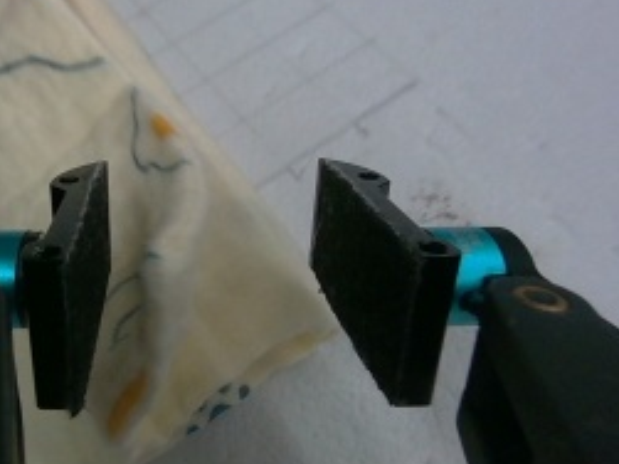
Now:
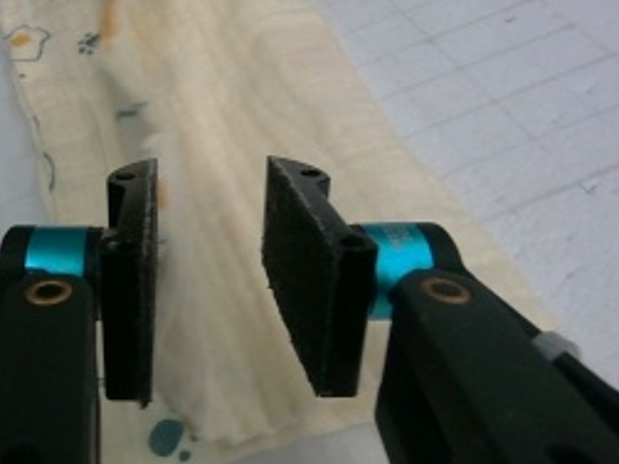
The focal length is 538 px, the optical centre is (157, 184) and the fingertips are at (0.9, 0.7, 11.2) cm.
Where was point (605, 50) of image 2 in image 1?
[319, 2]
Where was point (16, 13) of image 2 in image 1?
out of view
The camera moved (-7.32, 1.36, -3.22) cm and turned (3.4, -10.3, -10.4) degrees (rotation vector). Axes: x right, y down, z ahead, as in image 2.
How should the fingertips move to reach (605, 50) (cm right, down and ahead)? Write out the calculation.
Same point in image 1: (319, 2)
Lens distortion: small
Corrected for the turn = (319, 2) rotated by (-3.4, 10.3, 10.4) degrees = (458, 67)
Disparity in x = 458 − 605 = -147 px
Pixels from centre = 458 − 157 = 301 px
Depth = (focal length × move right − pixels from centre × move ahead) ÷ disparity = (538 × (-7.32) − 301 × (-3.22)) ÷ (-147) = (-3938.16 − (-969.22)) ÷ (-147) = -2968.94 ÷ (-147) = 20.2 cm
Right of the camera ≈ 17.0 cm
Down from the camera ≈ -5.1 cm
Offset = (right, down, depth) − fingertips = (17.0, -5.1, 20.2) − (0.9, 0.7, 11.2) = (16.1, -5.8, 9.0) cm
Would the fingertips close on that exact spot? no
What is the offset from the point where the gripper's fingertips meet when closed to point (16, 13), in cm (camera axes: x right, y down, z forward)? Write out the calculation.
Same point in image 1: out of view, so can't triangulate
Depth ≈ 28.7 cm
Right of the camera = (x − centre x) × depth ÷ focal length = (16 − 157) × 28.7 ÷ 538 = -7.5 cm
Down from the camera = (y − centre y) × depth ÷ focal length = (13 − 184) × 28.7 ÷ 538 = -9.1 cm
Offset = (right, down, depth) − fingertips = (-7.5, -9.1, 28.7) − (0.9, 0.7, 11.2) = (-8.4, -9.8, 17.5) cm
Would the fingertips close on that exact spot? no
